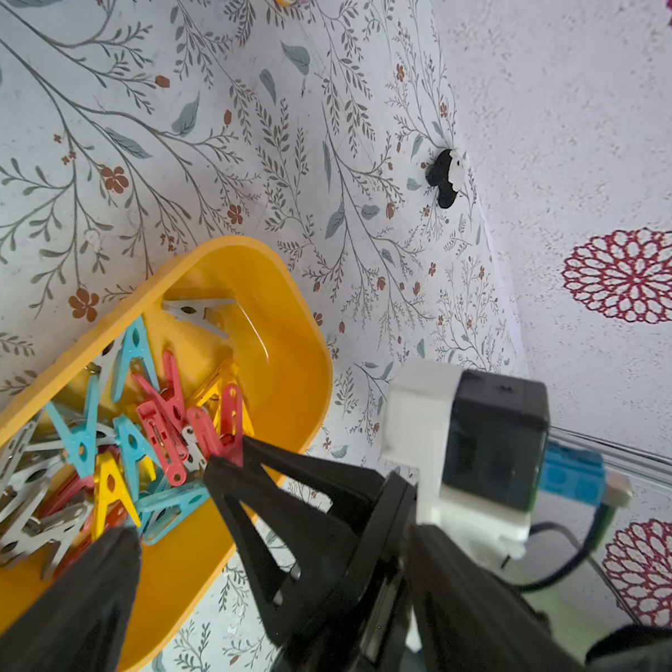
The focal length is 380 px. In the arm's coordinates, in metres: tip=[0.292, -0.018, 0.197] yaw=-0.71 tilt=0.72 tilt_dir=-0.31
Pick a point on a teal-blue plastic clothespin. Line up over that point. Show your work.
Teal-blue plastic clothespin: pixel (134, 346)
Going straight down, the gripper lands at: (97, 370)
Offset right in the picture ≈ 0.024 m
Offset up in the picture ≈ 0.011 m
Picture right, in the arm's axes = (cos(yaw), sin(yaw)) = (cos(-0.71), sin(-0.71)) = (0.758, -0.652)
Picture up, in the arm's axes = (-sin(yaw), cos(yaw)) = (0.652, 0.758)
Move = offset right × picture right + offset up × picture up = 0.024 × (0.758, -0.652) + 0.011 × (0.652, 0.758) = (0.025, -0.007) m
Target = tip + move = (0.292, -0.018) + (0.025, -0.007) = (0.317, -0.025) m
Length of the move = √(0.025² + (-0.007)²) = 0.026 m
Lined up to begin with (within 0.02 m)? 0.026 ≥ 0.02, so no
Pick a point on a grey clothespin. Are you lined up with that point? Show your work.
Grey clothespin: pixel (190, 311)
Going straight down, the gripper lands at: (97, 370)
Offset right in the picture ≈ 0.064 m
Offset up in the picture ≈ 0.029 m
Picture right, in the arm's axes = (cos(yaw), sin(yaw)) = (cos(-0.71), sin(-0.71)) = (0.758, -0.652)
Picture up, in the arm's axes = (-sin(yaw), cos(yaw)) = (0.652, 0.758)
Move = offset right × picture right + offset up × picture up = 0.064 × (0.758, -0.652) + 0.029 × (0.652, 0.758) = (0.067, -0.020) m
Target = tip + move = (0.292, -0.018) + (0.067, -0.020) = (0.359, -0.038) m
Length of the move = √(0.067² + (-0.020)²) = 0.070 m
Lined up (within 0.02 m)? 0.070 ≥ 0.02, so no
